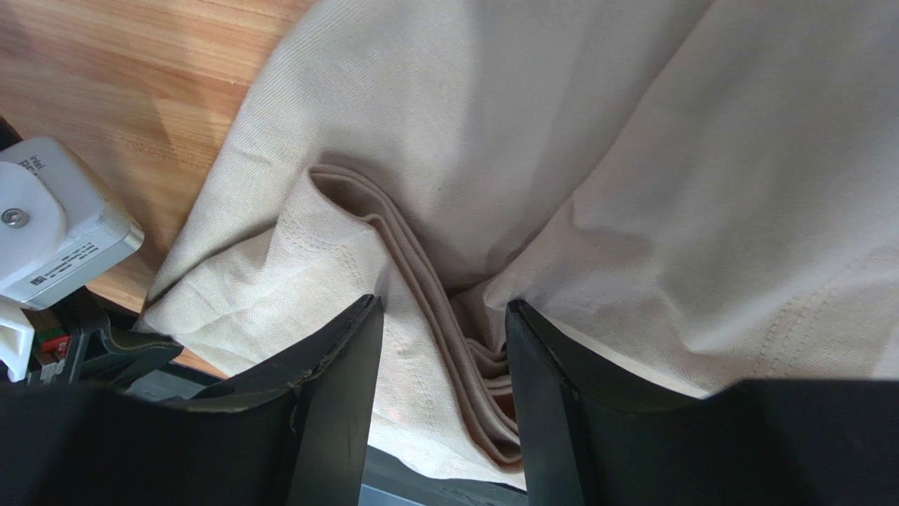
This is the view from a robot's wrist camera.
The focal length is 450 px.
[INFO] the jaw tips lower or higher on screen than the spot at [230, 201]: lower
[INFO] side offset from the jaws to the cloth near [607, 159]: 4cm to the right
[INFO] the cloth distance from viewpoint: 12cm
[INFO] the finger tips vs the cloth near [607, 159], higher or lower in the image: lower
